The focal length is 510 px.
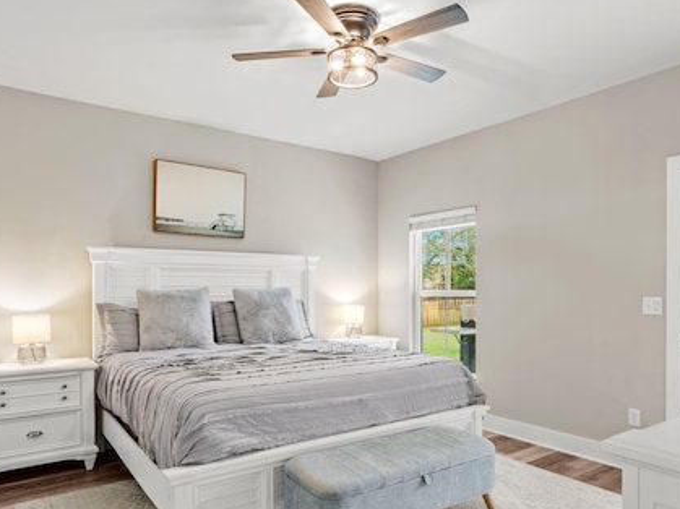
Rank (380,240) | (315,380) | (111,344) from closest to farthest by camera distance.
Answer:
(315,380)
(111,344)
(380,240)

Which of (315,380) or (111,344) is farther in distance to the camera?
(111,344)

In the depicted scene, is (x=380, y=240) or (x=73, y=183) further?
(x=380, y=240)

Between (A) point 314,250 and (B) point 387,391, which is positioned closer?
(B) point 387,391

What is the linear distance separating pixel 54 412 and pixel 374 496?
2256 millimetres

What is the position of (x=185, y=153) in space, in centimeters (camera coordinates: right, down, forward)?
(-127, -83, 432)

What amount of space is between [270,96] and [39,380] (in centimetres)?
241

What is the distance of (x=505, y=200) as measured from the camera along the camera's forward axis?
4178 millimetres

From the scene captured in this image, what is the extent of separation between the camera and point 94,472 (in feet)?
10.7

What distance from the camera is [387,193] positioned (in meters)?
5.39

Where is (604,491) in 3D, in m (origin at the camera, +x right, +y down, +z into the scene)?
(1.55, 1.39, 2.86)

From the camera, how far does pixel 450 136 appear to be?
15.2 ft

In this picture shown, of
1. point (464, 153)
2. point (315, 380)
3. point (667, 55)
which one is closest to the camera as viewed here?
point (315, 380)

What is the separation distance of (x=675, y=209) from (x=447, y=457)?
215 centimetres

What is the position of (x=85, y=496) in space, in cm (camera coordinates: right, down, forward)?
(-145, 139, 286)

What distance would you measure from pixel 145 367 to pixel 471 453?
6.09 ft

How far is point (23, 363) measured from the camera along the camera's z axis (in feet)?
11.1

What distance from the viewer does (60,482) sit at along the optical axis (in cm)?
310

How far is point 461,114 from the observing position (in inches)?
160

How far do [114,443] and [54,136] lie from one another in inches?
86.7

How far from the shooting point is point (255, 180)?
4688 mm

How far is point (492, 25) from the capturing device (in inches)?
107

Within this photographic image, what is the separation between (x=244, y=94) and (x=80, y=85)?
108 cm
